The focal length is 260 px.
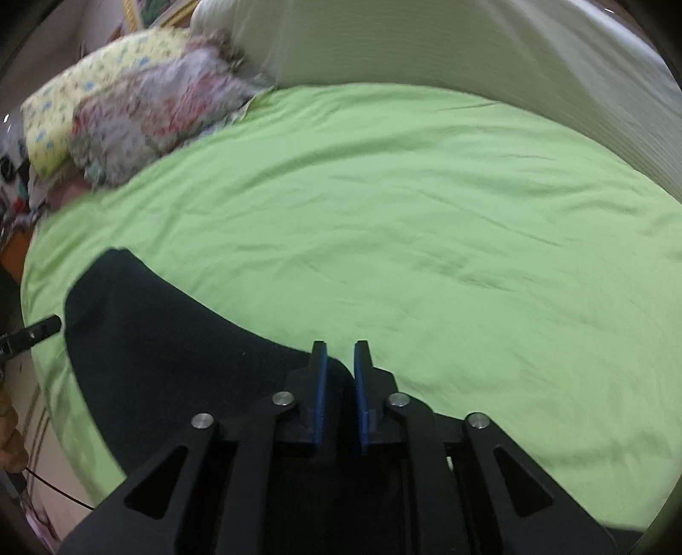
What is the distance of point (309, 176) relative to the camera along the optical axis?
258mm

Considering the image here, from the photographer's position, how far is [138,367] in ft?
0.454

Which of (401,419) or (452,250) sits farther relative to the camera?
(452,250)

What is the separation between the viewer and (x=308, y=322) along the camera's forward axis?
0.172m

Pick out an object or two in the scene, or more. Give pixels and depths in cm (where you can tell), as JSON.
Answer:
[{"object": "yellow patterned pillow", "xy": [64, 106]}, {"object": "pants", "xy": [171, 362]}, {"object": "floral quilt", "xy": [161, 110], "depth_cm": 33.2}, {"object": "sheet", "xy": [426, 213], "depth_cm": 21.4}]

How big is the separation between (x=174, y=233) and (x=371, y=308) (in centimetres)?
23.2

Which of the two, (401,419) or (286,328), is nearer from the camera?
(401,419)

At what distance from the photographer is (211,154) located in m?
0.334

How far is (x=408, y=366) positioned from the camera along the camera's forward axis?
15.2 cm

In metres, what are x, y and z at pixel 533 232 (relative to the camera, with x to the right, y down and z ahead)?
(0.179, -0.048, 0.192)

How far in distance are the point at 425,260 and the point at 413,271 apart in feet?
0.047

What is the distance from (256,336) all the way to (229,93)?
50.0cm

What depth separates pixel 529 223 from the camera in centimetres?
19.7

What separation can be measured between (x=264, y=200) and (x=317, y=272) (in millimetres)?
113

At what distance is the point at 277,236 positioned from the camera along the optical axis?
219 mm

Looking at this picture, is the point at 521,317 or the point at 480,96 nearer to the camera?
the point at 521,317

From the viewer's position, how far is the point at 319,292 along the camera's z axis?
0.182m

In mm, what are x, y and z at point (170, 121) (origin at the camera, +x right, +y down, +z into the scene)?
(-325, -311, 353)
